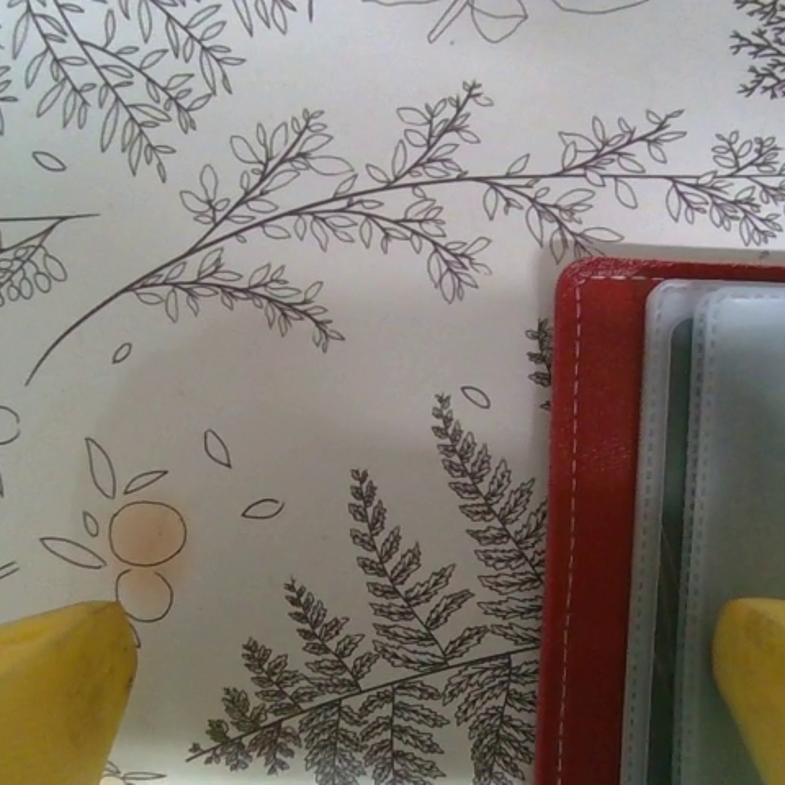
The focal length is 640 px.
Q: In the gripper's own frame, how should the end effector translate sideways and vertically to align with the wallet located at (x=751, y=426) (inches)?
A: 1.7 inches to the right; 1.1 inches up
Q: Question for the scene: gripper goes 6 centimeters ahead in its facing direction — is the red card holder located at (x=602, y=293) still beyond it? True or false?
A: false
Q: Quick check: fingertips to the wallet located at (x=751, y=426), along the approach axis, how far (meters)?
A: 0.011 meters
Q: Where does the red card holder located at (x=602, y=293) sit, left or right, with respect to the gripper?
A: right
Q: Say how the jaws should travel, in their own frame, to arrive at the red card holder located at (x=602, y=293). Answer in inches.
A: 0.9 inches to the right; 1.7 inches up; 1.0 inches forward
